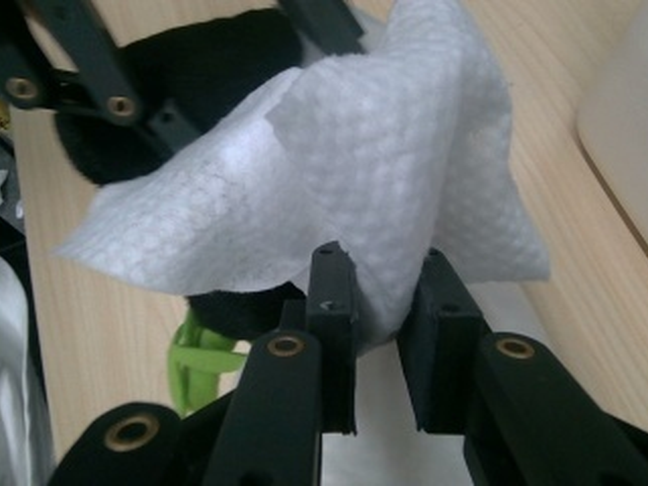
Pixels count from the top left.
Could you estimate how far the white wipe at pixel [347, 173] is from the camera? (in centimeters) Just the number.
8.0

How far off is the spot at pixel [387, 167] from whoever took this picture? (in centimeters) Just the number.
7.8

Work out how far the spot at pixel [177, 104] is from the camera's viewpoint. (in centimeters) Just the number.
12.7

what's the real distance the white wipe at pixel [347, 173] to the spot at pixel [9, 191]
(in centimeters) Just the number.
130.9

